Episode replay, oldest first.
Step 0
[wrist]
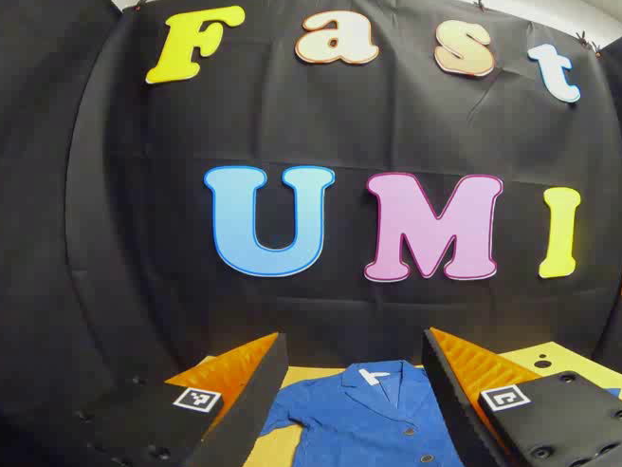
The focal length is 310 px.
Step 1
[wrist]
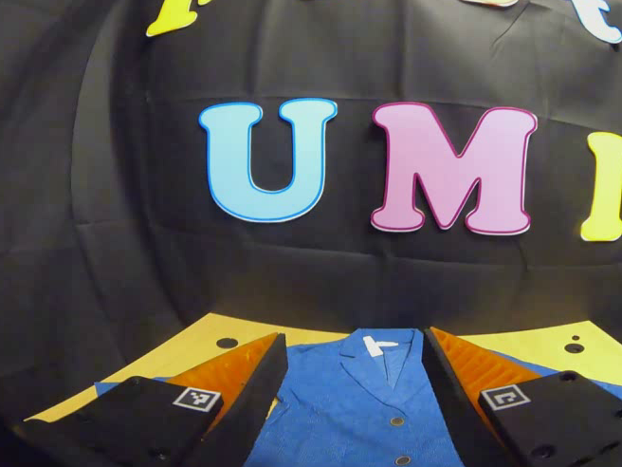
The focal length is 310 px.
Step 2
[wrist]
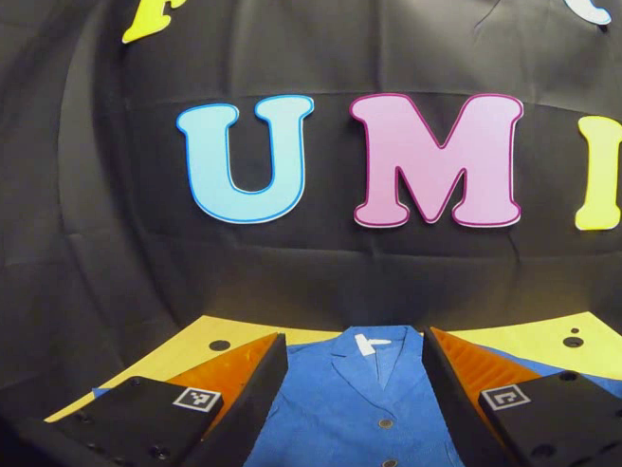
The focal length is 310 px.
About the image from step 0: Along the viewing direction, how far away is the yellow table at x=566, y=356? 58.7 centimetres
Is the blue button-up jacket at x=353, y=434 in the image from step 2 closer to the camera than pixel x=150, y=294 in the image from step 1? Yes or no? Yes
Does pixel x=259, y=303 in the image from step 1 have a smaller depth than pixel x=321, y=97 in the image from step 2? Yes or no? No
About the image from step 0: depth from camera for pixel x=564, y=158 62.6 centimetres
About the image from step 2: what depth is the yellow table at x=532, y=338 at 50.2 centimetres
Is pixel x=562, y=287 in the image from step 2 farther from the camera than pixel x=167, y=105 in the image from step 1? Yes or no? No
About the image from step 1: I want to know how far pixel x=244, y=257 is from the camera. 72.5 centimetres
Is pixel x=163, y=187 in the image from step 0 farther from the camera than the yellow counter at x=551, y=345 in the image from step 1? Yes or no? Yes
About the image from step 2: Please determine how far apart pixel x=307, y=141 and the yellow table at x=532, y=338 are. 69.9 centimetres
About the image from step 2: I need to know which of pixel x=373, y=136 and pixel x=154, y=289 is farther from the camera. Pixel x=154, y=289
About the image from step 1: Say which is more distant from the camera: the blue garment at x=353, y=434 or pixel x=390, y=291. Pixel x=390, y=291
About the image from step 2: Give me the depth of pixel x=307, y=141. 58.0 centimetres
